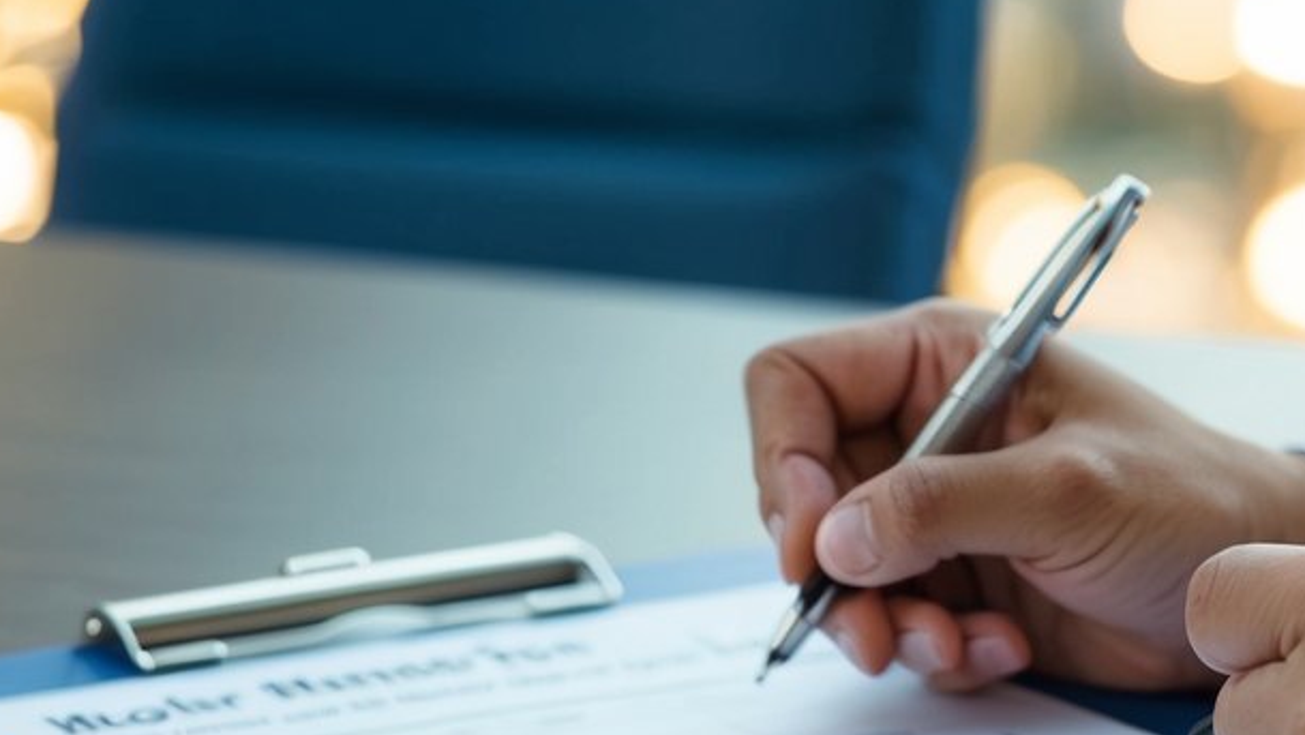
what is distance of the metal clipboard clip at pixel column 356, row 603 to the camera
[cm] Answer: 92.2 cm
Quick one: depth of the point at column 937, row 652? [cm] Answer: 87.7 cm
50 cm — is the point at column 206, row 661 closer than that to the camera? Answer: Nope
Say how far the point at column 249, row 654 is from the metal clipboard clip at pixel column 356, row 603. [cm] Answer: 2.8 cm
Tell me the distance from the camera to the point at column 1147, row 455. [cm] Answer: 89.7 cm
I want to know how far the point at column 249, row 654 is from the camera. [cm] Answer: 90.4 cm
